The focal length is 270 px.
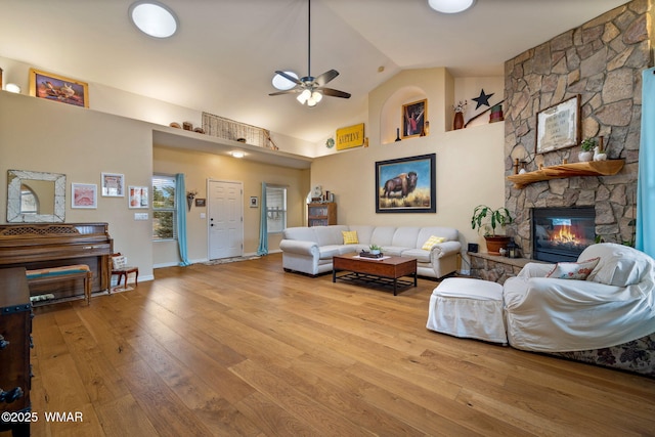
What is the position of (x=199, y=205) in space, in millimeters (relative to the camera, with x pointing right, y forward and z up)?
(-3061, 6426, 317)

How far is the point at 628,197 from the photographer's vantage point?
306 centimetres

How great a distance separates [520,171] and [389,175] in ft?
8.18

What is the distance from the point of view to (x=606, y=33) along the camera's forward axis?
10.7ft

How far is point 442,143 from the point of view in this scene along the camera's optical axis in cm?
532

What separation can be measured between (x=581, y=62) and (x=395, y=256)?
368cm

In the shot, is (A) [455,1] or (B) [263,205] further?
(B) [263,205]

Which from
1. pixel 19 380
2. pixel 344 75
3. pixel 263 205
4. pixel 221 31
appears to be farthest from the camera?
pixel 263 205

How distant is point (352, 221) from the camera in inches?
270

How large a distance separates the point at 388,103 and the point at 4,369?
22.0 ft

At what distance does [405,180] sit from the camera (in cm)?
584

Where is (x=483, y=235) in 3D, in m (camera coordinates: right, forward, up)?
(2.81, 4.85, -0.31)

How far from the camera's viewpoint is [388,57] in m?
5.29

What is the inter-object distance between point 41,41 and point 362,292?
564 cm

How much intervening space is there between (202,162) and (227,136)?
0.91 m

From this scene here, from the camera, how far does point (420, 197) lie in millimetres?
5668

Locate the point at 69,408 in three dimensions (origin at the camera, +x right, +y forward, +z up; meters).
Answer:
(-1.51, 1.58, -1.11)

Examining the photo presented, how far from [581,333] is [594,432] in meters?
0.87

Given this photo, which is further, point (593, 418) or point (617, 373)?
point (617, 373)

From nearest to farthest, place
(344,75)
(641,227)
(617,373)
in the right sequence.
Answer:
1. (617,373)
2. (641,227)
3. (344,75)

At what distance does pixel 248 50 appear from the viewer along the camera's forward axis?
4.58 metres

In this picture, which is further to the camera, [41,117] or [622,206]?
[41,117]

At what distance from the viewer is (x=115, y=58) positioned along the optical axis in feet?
13.8
